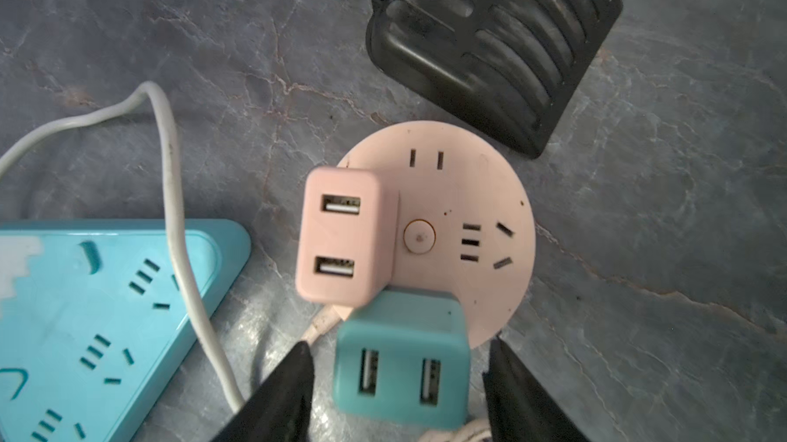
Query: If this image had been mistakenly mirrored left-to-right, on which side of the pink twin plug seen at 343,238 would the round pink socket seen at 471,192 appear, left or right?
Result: left
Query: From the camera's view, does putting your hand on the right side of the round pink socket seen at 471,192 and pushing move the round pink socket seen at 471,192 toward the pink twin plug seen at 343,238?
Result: yes
